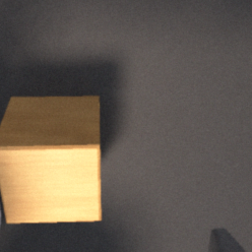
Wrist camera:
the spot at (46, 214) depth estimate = 5.3in
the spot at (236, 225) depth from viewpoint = 7.6in
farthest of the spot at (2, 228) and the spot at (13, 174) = the spot at (2, 228)
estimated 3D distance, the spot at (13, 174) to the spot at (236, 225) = 4.6in
